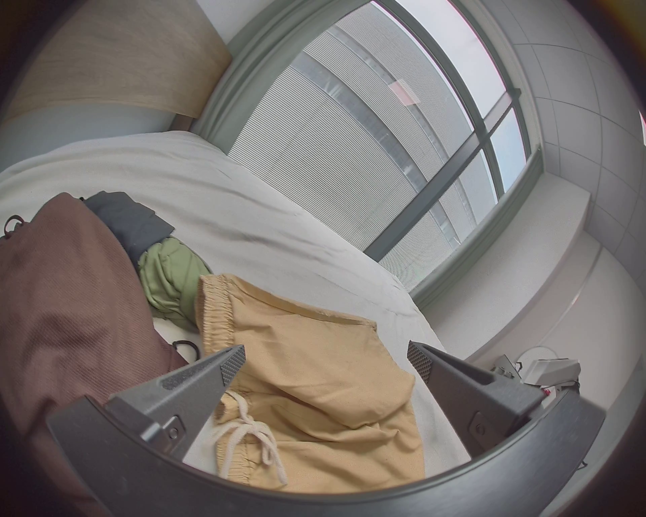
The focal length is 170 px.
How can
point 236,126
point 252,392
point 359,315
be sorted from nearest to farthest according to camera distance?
point 252,392, point 359,315, point 236,126

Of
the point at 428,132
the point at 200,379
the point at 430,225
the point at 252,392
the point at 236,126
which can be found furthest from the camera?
the point at 430,225

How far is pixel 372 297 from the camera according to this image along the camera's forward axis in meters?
0.719

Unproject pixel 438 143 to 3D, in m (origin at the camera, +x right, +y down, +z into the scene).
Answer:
(0.961, -0.960, 1.122)

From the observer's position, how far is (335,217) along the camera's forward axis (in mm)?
1327

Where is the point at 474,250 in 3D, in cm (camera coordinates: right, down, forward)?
(167.1, -9.0, 154.8)

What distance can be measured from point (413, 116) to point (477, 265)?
1.769m

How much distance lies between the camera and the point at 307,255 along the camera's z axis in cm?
57.8

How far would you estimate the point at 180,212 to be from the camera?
0.288m

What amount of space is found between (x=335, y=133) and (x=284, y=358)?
4.069 ft

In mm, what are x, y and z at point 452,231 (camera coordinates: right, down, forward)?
(1321, -275, 1512)

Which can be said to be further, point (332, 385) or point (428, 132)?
point (428, 132)

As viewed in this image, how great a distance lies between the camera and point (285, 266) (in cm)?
43.6

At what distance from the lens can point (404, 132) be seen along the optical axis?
41.07 inches

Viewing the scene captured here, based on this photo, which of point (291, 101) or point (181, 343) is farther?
point (291, 101)

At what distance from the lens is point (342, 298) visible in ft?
1.700

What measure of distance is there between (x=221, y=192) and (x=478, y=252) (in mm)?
2378

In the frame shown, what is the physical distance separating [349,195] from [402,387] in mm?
1217

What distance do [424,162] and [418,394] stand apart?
1553mm

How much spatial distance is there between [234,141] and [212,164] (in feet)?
1.293

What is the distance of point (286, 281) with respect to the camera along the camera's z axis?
39.2 centimetres

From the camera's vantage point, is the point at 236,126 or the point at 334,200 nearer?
the point at 236,126

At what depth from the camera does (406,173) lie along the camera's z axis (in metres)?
1.234
